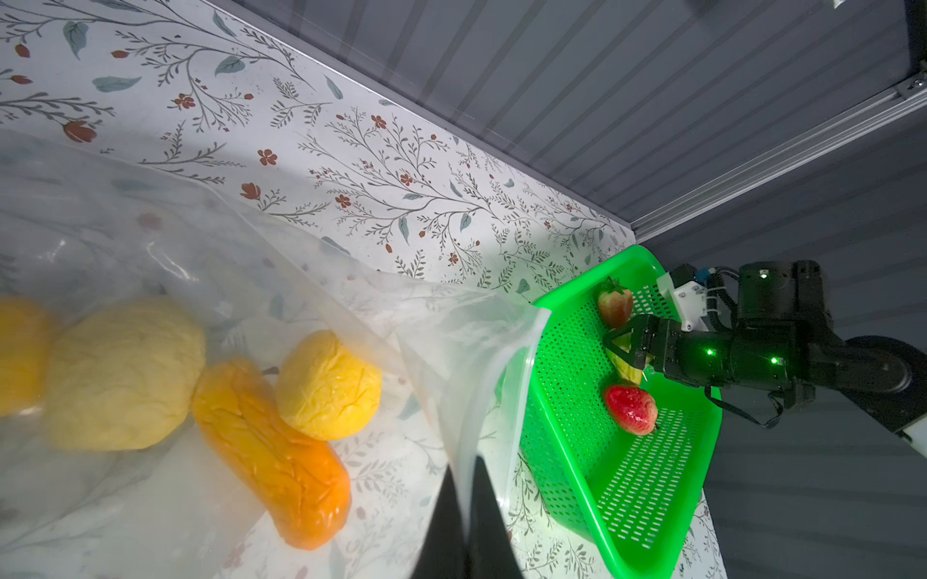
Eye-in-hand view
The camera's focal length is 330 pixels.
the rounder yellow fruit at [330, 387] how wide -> 2.3in
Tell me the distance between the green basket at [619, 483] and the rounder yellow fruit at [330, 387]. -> 15.1in
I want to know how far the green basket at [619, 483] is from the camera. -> 15.7in
